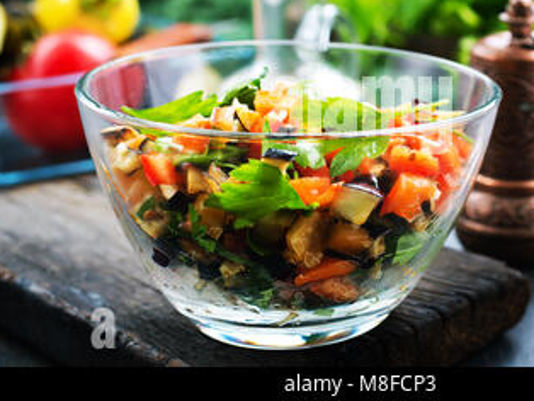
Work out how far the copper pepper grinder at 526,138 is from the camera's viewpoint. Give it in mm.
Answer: 653 mm.
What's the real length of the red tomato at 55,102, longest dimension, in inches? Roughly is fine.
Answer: 3 in.
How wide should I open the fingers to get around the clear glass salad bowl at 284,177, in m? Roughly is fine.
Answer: 0.14 m.
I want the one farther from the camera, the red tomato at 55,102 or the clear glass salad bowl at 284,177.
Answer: The red tomato.
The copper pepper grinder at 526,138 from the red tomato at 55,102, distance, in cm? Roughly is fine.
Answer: 29 cm.
